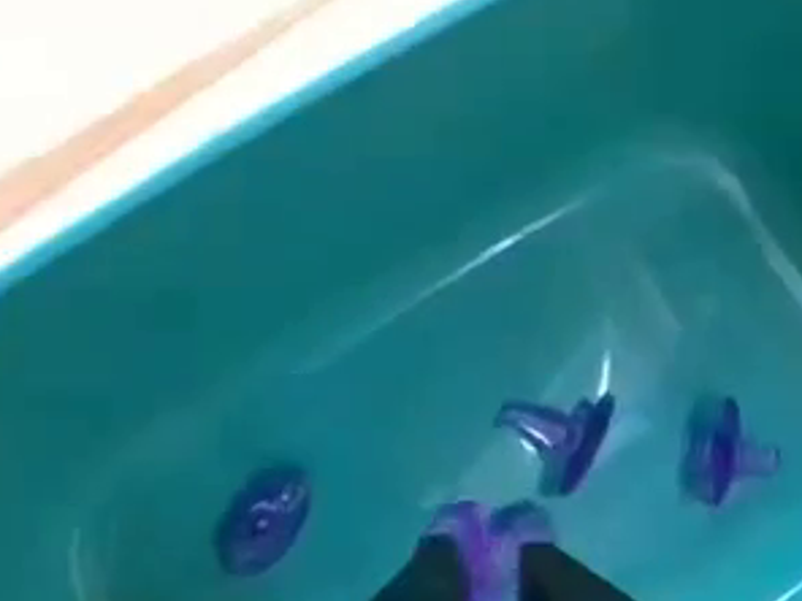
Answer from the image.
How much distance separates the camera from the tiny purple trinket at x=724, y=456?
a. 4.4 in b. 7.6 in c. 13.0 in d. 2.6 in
b.
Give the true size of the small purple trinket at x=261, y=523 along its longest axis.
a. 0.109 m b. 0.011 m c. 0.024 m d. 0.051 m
c.
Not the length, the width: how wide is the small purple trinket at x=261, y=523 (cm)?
1.4 cm
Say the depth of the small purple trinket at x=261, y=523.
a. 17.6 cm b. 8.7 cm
a.
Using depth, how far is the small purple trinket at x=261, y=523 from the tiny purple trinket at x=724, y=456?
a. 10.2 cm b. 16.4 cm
a.
